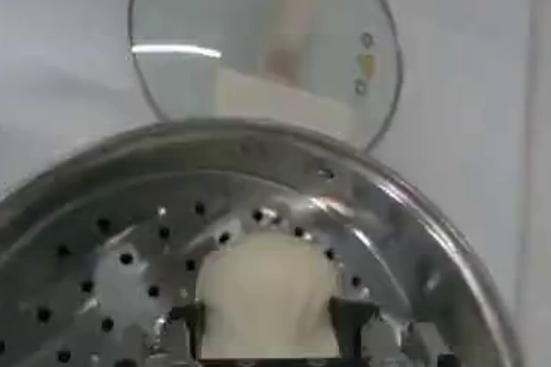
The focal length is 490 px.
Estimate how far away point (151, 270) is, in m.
0.265
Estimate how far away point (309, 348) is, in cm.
19.1
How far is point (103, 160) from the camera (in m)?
0.202
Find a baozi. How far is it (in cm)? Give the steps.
Location: (266, 297)
Endpoints: (197, 294), (333, 294)
Span in the image = 333 - 197 = 136 px
True span ≈ 5.8 cm
Distance from the camera = focal length · true span / span in the image = 490 · 5.8 / 136 = 20.9 cm
